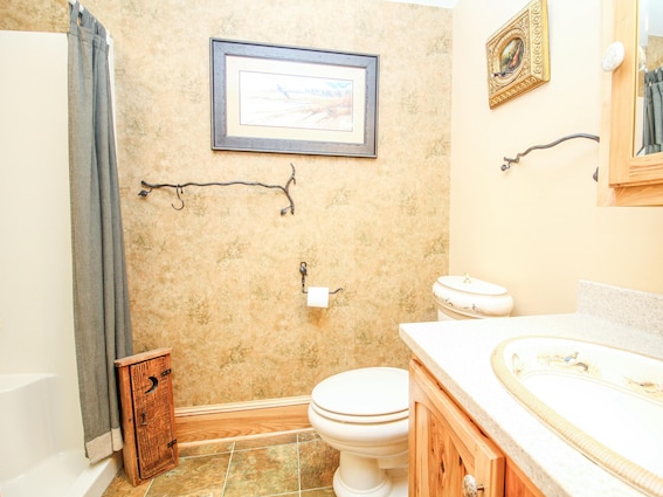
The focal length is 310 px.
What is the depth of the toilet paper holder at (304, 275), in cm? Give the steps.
Endpoints: (300, 262), (342, 291)
Real size ≈ 27.3 cm
Size in the image = √((342 − 300)² + (291 − 262)²) = 51 px
Distance = focal length × real size ÷ size in the image = 310 × 27.3 ÷ 51 = 165.9 cm
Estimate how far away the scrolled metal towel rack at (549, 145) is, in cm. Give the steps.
Endpoints: (502, 158), (598, 168)
Real size ≈ 34.2 cm
Size in the image = √((598 − 502)² + (168 − 158)²) = 97 px
Distance = focal length × real size ÷ size in the image = 310 × 34.2 ÷ 97 = 109.3 cm
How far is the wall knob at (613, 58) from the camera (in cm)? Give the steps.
Endpoints: (618, 41), (608, 72)
Real size ≈ 6.4 cm
Size in the image = √((618 − 608)² + (72 − 41)²) = 33 px
Distance = focal length × real size ÷ size in the image = 310 × 6.4 ÷ 33 = 60.1 cm
